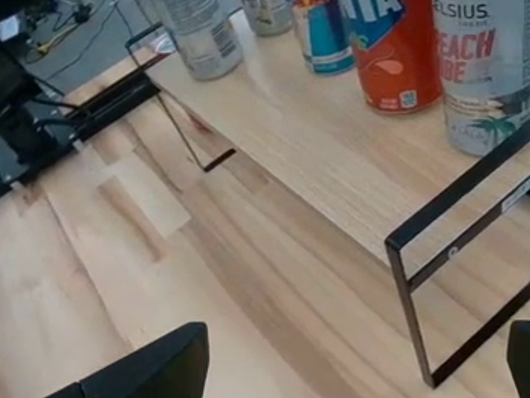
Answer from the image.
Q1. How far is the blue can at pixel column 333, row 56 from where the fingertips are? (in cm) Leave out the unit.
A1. 34.0

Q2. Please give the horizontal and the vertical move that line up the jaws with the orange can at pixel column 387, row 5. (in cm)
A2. 3.0 right / 9.2 up

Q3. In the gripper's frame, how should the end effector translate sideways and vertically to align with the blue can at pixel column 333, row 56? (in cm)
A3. 0.1 right / 6.7 up

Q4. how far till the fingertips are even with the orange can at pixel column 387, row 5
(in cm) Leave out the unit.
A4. 22.4

